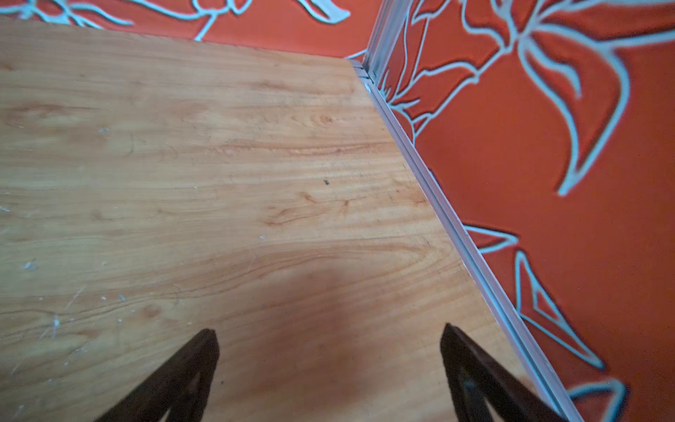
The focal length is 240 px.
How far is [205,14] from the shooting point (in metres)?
0.356

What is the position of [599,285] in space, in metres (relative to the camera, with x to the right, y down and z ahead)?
(0.235, 0.065, 0.205)

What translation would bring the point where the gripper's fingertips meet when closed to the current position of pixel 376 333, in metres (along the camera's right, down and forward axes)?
(0.034, 0.039, 0.083)

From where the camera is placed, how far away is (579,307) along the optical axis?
0.718ft

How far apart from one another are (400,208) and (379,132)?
11.9 cm

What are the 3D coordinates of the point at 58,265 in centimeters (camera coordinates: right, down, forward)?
(-17.4, 3.6, 15.1)

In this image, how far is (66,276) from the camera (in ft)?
0.489

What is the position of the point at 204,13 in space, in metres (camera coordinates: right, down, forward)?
(-0.190, -0.269, 0.355)

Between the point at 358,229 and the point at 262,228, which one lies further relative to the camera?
the point at 358,229

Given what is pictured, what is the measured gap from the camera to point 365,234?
22.5cm

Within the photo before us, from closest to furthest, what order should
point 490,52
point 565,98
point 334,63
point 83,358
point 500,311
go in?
point 83,358
point 565,98
point 500,311
point 490,52
point 334,63

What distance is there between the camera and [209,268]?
0.173 meters

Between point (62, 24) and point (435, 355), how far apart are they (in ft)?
1.693

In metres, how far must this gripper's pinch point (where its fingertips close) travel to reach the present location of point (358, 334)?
0.090

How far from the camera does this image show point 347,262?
20.4 cm

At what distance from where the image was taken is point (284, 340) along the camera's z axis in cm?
16.0

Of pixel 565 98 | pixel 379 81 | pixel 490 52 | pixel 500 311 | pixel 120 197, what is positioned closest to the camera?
pixel 120 197

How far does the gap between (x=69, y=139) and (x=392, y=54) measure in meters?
0.453

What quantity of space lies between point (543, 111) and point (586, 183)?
0.242 ft

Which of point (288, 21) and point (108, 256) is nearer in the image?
point (108, 256)

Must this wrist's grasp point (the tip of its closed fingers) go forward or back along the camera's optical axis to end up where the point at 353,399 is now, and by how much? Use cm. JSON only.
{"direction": "forward", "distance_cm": 5.7}

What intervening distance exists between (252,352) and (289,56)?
382 millimetres

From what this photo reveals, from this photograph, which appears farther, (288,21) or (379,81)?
(379,81)

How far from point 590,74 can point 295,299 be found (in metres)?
0.298

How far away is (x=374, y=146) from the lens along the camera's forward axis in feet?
1.000

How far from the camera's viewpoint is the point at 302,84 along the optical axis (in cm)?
34.0

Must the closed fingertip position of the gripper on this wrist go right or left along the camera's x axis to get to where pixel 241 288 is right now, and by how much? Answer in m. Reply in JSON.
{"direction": "left", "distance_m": 0.065}
